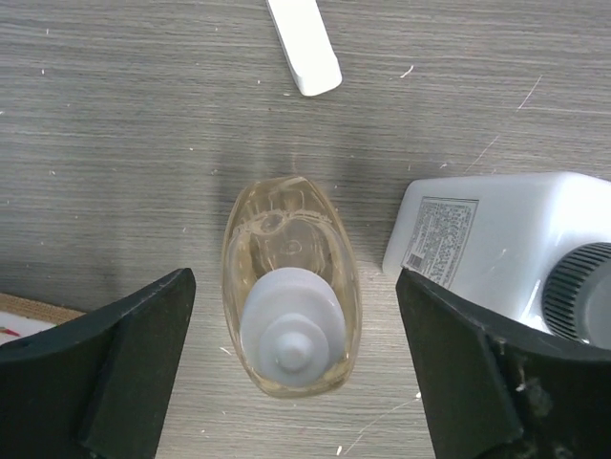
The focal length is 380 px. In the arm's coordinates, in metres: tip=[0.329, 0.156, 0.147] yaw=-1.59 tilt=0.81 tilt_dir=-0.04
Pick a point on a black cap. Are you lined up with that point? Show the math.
Black cap: pixel (578, 286)
Spot straight below the gripper: (295, 278)
Error right in the picture ≈ 0.081 m
Error up in the picture ≈ 0.005 m, after correcting for the viewing angle (in raw pixels, the point is below the landing spot)
Picture right, in the arm's axes = (cos(yaw), sin(yaw)) = (cos(-1.59), sin(-1.59)) = (-0.019, -1.000)
Picture up, in the arm's axes = (-sin(yaw), cos(yaw)) = (1.000, -0.019)
Move = error right * picture right + error up * picture up = 0.081 * (-0.019, -1.000) + 0.005 * (1.000, -0.019) = (0.003, -0.081) m
Target = tip + move = (0.329, 0.156) + (0.003, -0.081) = (0.332, 0.075) m
Distance to move = sqrt(0.003^2 + (-0.081)^2) = 0.081 m
Lined up (within 0.02 m)? 0.081 >= 0.02, so no
